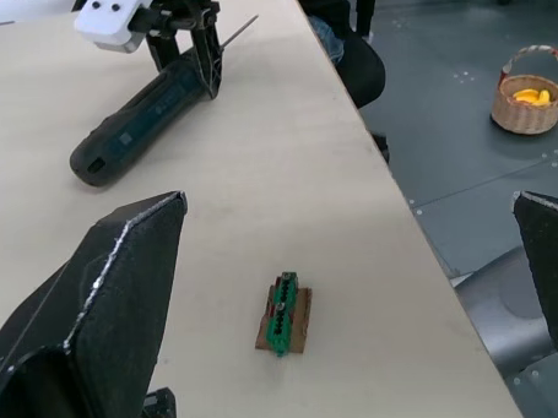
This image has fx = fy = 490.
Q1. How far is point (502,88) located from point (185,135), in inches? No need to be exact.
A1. around 45 in

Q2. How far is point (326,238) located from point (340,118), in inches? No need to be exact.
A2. around 5 in

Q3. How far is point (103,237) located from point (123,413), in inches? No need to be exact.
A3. around 1 in

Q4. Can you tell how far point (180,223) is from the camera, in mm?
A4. around 101 mm

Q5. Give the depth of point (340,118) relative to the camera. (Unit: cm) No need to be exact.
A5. around 40 cm

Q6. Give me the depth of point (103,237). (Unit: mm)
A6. around 75 mm

